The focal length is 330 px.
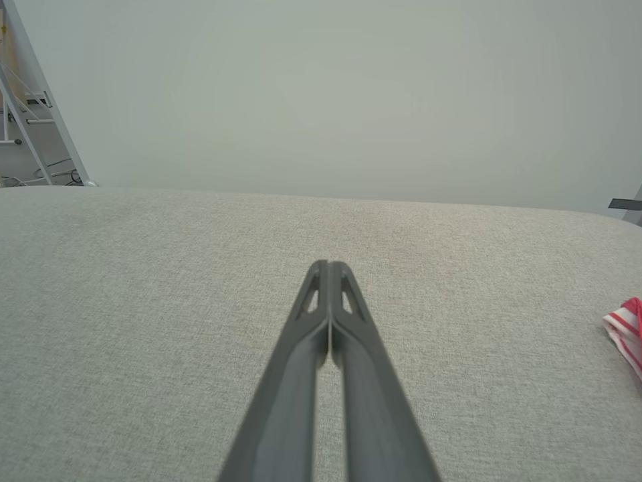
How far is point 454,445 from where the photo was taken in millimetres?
189

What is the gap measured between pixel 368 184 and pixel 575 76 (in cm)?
36.5

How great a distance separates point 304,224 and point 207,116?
1.311 feet

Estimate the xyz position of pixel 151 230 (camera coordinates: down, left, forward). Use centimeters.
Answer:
(-1.2, 19.5, 37.4)

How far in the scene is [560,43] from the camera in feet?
1.53

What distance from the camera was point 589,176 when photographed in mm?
567

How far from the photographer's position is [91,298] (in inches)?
11.20

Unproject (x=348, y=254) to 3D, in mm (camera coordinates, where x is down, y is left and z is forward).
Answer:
(13, -28, 332)

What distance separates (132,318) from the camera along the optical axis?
264 mm

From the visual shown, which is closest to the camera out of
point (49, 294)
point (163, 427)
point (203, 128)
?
point (163, 427)

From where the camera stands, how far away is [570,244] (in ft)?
1.15

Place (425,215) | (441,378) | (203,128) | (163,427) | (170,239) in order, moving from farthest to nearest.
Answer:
(203,128), (425,215), (170,239), (441,378), (163,427)

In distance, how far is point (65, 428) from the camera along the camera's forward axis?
0.20 metres

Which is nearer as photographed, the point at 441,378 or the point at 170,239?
the point at 441,378

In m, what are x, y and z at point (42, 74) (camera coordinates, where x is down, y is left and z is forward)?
(-0.351, 0.587, 0.660)

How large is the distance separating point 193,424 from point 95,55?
721 mm

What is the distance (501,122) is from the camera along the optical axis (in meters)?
0.55

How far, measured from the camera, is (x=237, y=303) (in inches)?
10.84

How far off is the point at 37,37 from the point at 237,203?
0.60m

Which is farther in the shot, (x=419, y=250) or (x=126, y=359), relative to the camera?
(x=419, y=250)

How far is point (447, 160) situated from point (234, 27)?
43.3cm

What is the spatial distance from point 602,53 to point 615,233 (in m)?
0.28
